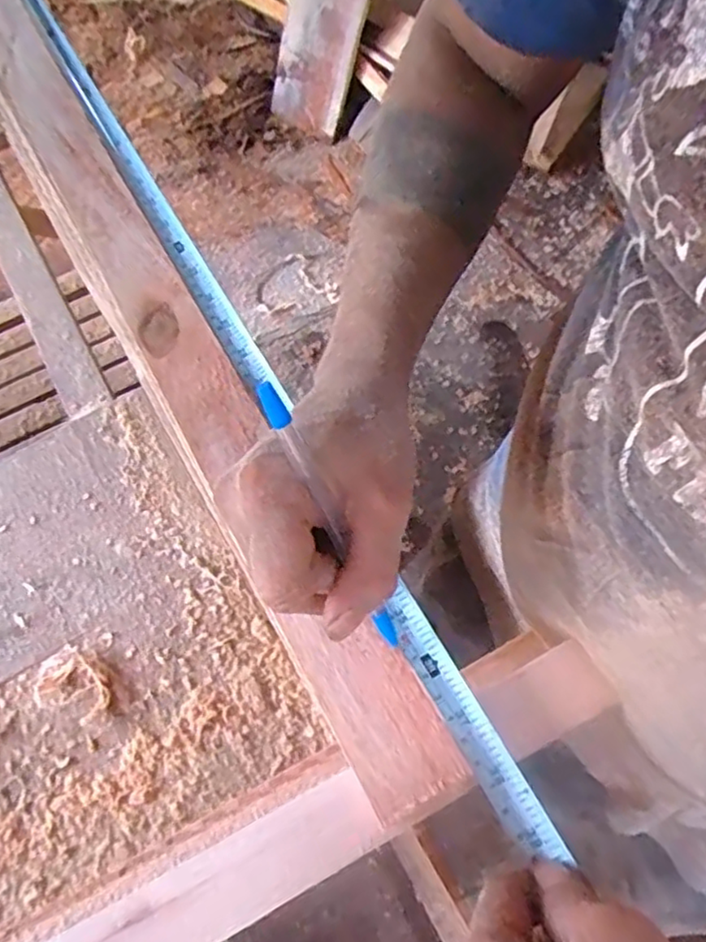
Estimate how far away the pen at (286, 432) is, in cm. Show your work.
Opposite edges: (261, 383), (392, 647)
Actual span parallel to the image plane ≈ 12.0 cm
Span in the image = √((392 - 261)² + (647 - 383)²) = 295 px
Focal length ≈ 640 px
Distance = focal length · actual span / span in the image = 640 · 12.0 / 295 = 26.0 cm
